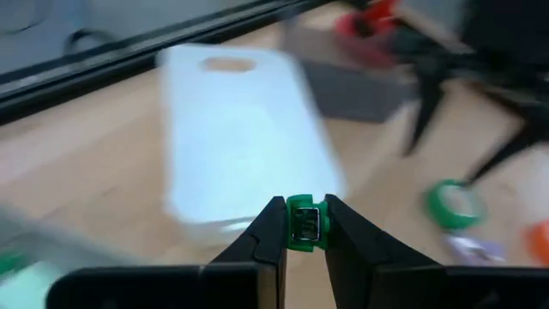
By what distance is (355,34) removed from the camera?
501mm

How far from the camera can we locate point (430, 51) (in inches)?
8.91

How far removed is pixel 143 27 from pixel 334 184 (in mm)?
1975

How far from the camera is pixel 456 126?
1.535 ft

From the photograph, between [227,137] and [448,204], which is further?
[448,204]

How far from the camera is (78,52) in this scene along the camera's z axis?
4.673 feet

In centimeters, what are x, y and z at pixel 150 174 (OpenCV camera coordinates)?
(-12.9, 1.7, 28.2)

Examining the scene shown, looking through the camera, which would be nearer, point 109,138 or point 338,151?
point 109,138

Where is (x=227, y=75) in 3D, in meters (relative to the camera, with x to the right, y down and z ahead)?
(-0.057, -0.097, 0.326)

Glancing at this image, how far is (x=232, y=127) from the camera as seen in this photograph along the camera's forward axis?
292 mm

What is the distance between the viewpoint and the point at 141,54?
354 millimetres

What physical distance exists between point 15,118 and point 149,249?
198 mm

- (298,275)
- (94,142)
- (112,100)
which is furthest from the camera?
(112,100)

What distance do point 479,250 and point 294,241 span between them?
1.053ft

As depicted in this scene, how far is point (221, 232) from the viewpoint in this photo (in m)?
0.22

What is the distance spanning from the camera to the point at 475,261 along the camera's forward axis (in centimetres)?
29.9

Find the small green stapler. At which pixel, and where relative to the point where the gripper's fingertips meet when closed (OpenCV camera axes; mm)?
(304, 227), offset (-1, 4, -17)

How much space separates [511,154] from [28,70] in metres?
1.85
